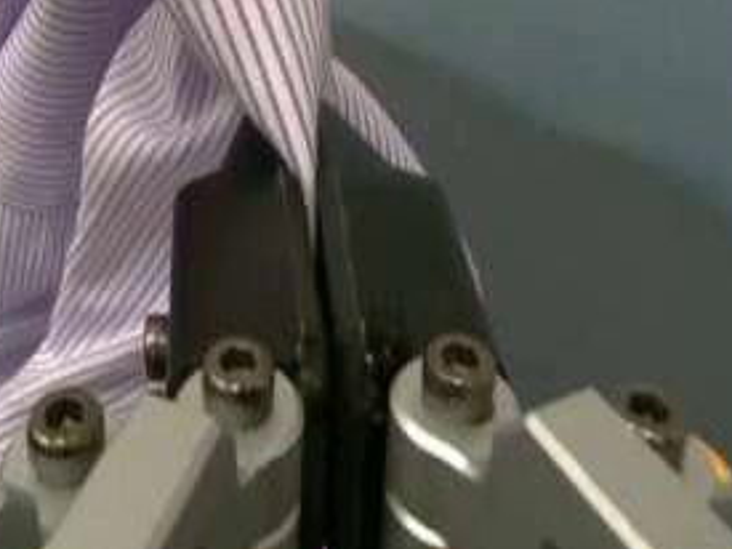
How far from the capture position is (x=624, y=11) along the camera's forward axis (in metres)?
0.56

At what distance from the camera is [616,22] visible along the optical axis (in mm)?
564

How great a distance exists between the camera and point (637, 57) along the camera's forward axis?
0.57m

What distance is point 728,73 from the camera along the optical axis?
1.844 ft

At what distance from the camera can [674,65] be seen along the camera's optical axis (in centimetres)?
56.8

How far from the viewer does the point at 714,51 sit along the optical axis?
0.56 meters

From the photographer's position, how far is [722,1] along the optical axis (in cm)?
54.1

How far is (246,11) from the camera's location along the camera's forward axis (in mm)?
126

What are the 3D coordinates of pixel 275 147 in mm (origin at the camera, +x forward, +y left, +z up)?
(128, 14, 14)

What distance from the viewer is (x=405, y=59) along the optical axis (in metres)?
0.61
